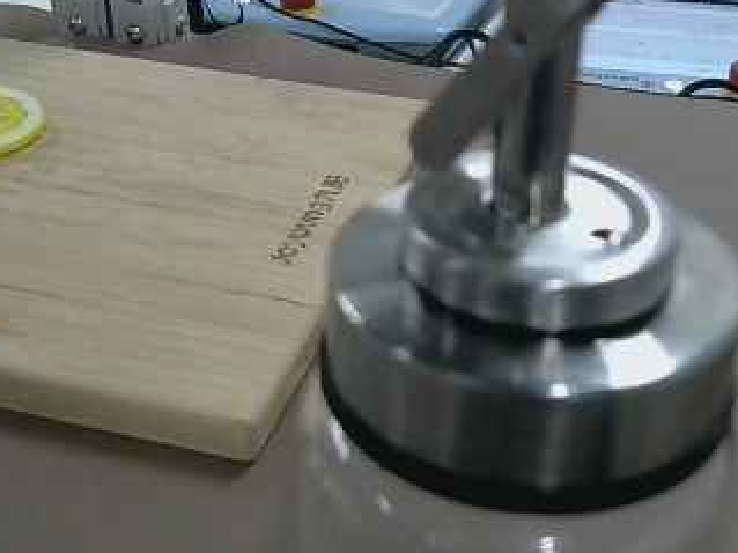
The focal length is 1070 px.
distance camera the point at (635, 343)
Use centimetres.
11.3

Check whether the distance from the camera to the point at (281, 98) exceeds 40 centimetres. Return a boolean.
true

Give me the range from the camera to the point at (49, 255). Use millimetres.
392

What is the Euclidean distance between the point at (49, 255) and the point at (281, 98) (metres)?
0.154

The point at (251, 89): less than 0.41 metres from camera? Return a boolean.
false

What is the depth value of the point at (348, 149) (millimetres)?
463

